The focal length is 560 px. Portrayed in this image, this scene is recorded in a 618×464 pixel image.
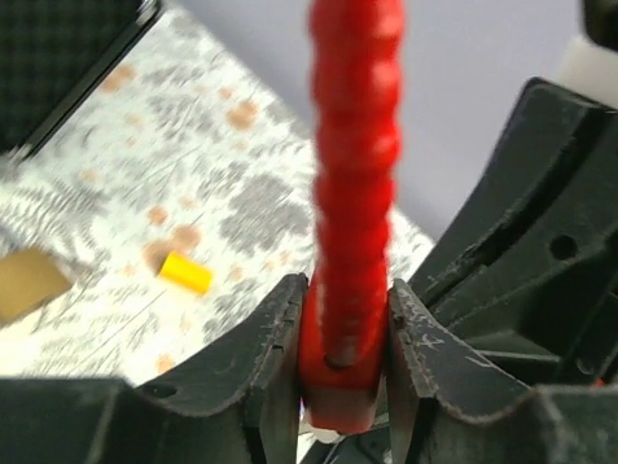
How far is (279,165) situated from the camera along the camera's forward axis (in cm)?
78.1

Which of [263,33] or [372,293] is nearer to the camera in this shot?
[372,293]

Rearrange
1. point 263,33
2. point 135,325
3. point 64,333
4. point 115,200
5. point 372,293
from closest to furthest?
point 372,293 < point 64,333 < point 135,325 < point 115,200 < point 263,33

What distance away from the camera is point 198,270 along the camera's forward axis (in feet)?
1.917

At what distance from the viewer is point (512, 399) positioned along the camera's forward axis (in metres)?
0.070

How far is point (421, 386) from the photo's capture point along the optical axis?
0.076 m

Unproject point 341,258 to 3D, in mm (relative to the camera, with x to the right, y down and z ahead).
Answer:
(6, 5, 100)

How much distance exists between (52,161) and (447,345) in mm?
585

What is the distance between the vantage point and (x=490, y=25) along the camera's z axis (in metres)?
0.713

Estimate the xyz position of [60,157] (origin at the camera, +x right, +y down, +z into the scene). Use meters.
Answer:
(-0.260, -0.079, 0.603)

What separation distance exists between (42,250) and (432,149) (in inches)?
21.44

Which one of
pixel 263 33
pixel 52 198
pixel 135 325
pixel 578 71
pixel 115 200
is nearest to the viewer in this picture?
pixel 578 71

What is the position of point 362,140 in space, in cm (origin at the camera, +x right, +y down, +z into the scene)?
(0.8, -1.4, 8.3)

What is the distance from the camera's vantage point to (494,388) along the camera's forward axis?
0.074 meters

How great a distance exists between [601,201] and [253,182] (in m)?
0.602

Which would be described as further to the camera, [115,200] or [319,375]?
[115,200]

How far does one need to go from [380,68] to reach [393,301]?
0.189ft

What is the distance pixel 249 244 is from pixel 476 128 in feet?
1.213

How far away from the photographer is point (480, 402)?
0.228 ft

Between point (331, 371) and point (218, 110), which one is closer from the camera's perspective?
point (331, 371)

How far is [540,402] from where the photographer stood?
3.5 centimetres

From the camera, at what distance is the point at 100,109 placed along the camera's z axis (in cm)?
67.3

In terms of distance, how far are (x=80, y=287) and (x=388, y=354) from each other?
0.462 m
